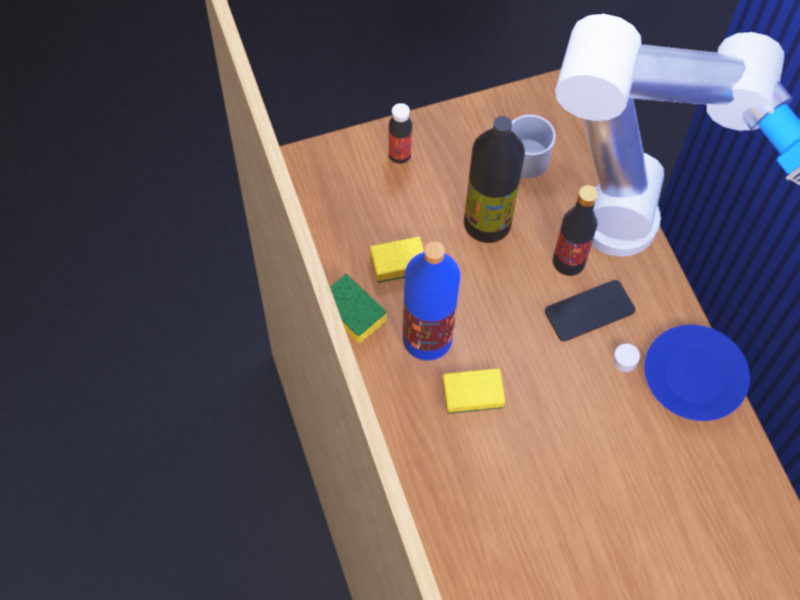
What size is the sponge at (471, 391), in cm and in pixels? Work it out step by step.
Real size ~ 10.0 cm
Endpoints: (444, 394), (502, 388)
Apparent size = sqrt((502 - 444)**2 + (394 - 388)**2) = 58 px
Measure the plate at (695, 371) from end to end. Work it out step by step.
Real size ~ 17.8 cm
Endpoints: (659, 335), (734, 410)
Apparent size = sqrt((734 - 659)**2 + (410 - 335)**2) = 106 px
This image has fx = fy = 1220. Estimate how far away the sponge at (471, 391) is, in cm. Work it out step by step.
Depth = focal length * real size / apparent size = 1220 * 10.0 / 58 = 210.3 cm
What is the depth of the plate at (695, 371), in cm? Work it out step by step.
Depth = focal length * real size / apparent size = 1220 * 17.8 / 106 = 204.9 cm
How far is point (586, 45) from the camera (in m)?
1.842
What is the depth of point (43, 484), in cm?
295.5
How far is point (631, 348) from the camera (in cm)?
210.0
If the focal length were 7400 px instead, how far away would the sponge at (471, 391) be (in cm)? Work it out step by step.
Depth = focal length * real size / apparent size = 7400 * 10.0 / 58 = 1275.9 cm
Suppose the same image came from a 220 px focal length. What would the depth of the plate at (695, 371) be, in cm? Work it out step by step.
Depth = focal length * real size / apparent size = 220 * 17.8 / 106 = 36.9 cm
